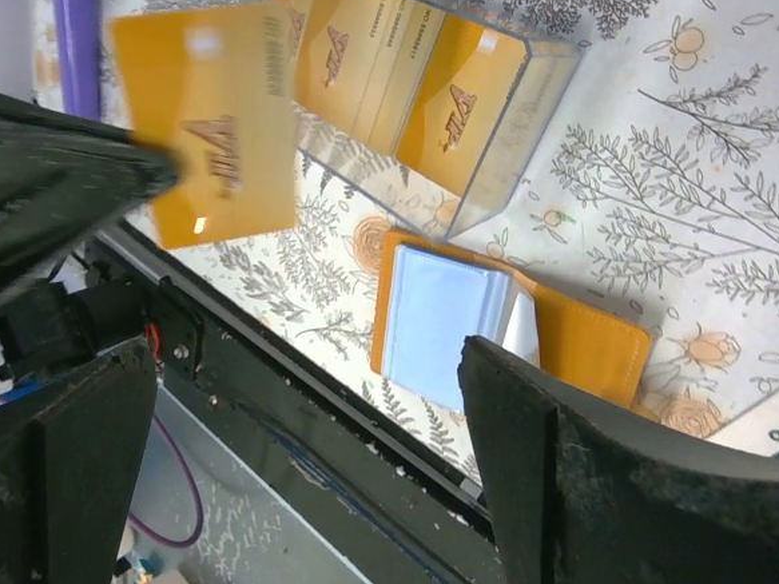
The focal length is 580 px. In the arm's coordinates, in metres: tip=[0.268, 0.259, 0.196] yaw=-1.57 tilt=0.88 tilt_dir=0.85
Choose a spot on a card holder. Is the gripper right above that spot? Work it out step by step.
Card holder: pixel (593, 345)
Going straight down, the gripper lands at: (575, 211)
Offset right in the image ≈ 0.024 m
Offset up in the image ≈ -0.057 m
Image right, in the arm's axes = (cos(yaw), sin(yaw)) = (cos(-1.57), sin(-1.57)) = (0.001, -1.000)
Image up, in the arm's axes = (-sin(yaw), cos(yaw)) = (1.000, 0.001)
Move = offset right × image right + offset up × image up = 0.024 × (0.001, -1.000) + (-0.057) × (1.000, 0.001) = (-0.057, -0.024) m
Target = tip + move = (0.268, 0.259) + (-0.057, -0.024) = (0.211, 0.235) m
Distance to move = √((-0.057)² + (-0.024)²) = 0.062 m
Lined up (within 0.02 m)? 0.062 ≥ 0.02, so no
